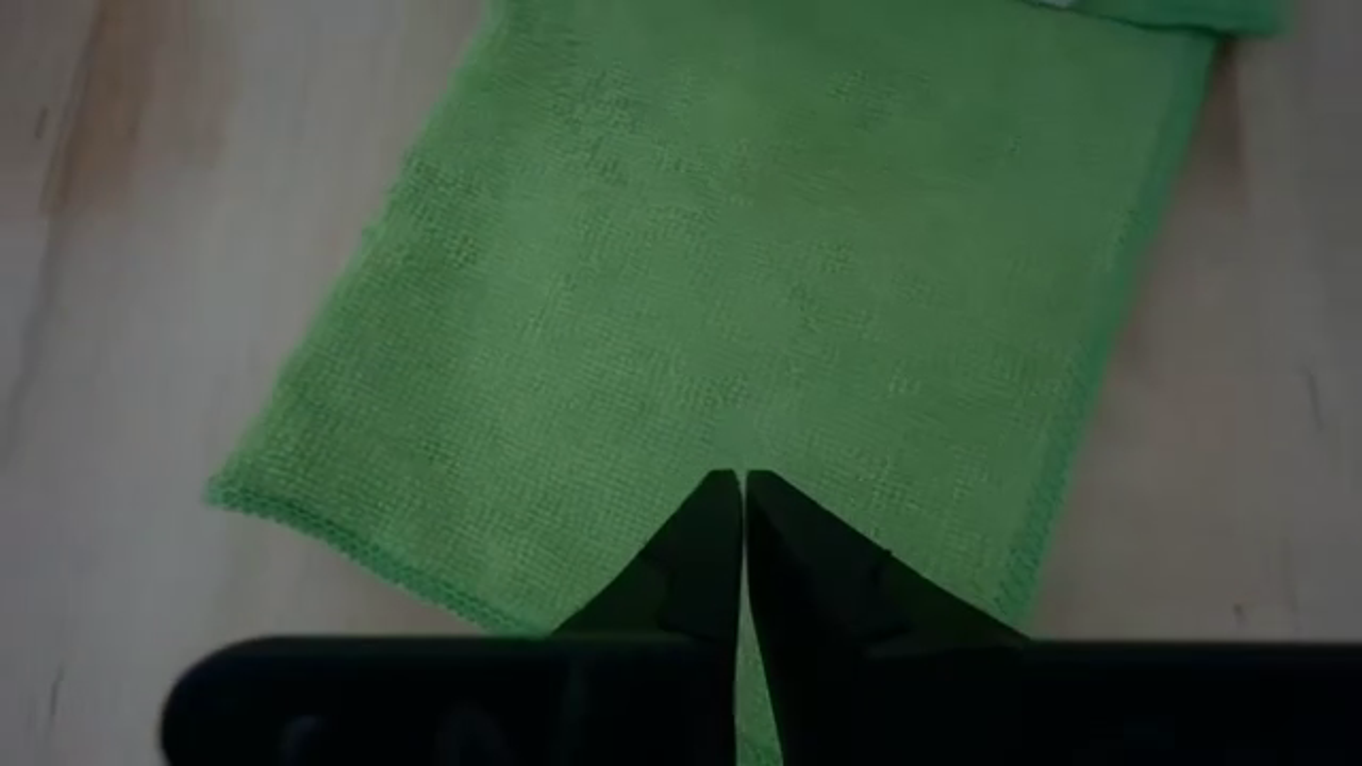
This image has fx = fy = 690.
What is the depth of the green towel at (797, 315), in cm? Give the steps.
True size ≈ 16.9 cm
Endpoints: (320, 315), (1120, 315)
Size in the image = 1120 - 320 = 800 px
Distance from the camera = focal length × true size / size in the image = 690 × 16.9 / 800 = 14.6 cm
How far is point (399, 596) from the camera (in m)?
0.146
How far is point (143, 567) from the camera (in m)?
0.154
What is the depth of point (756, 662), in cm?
13.2
